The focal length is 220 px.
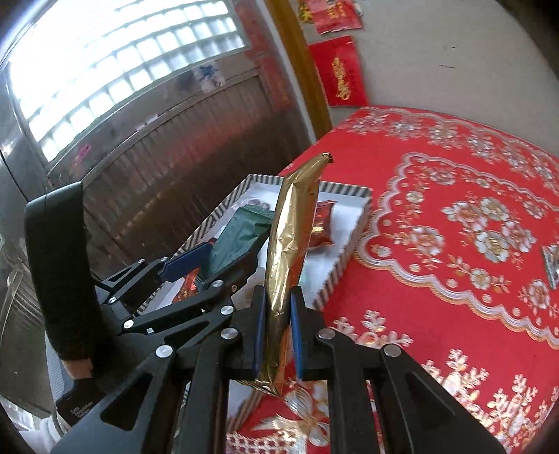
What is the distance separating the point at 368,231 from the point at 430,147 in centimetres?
27.3

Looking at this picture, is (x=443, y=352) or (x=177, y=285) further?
(x=177, y=285)

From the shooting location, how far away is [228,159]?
571mm

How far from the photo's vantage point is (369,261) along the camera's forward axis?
233 millimetres

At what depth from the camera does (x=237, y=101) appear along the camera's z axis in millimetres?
519

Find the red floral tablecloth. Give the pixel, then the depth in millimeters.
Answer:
[454, 244], 198 millimeters

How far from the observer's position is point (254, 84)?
528 millimetres

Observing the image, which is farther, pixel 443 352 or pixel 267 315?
pixel 443 352

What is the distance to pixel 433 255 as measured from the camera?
0.203 m

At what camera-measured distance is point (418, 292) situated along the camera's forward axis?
18.6 cm

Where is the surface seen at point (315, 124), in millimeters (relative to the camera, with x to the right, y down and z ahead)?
(143, -414, 719)

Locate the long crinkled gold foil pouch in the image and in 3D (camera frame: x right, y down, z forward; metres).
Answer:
[291, 244], at (0.009, 0.005, 0.126)

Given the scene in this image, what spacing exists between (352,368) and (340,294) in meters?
0.170

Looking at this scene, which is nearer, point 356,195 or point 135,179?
point 356,195

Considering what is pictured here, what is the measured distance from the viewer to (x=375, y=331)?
7.08 inches

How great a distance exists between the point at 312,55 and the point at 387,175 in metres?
0.592

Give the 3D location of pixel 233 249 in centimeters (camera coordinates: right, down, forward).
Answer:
(-3.7, 1.2, 18.1)

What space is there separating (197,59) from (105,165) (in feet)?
1.144

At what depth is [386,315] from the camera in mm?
185
